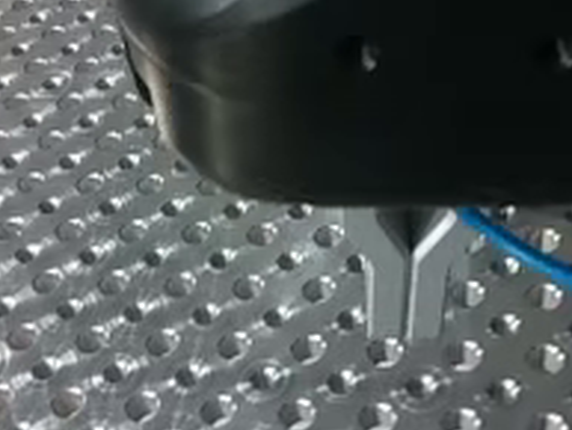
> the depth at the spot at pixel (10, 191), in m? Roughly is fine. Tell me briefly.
Looks like 0.30 m.
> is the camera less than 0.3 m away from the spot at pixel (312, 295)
Yes
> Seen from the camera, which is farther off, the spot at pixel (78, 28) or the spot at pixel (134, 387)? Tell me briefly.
The spot at pixel (78, 28) is the more distant one.
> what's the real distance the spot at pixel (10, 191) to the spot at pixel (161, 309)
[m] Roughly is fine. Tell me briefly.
Around 0.08 m.
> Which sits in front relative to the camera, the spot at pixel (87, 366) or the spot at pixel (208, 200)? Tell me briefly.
The spot at pixel (87, 366) is closer to the camera.
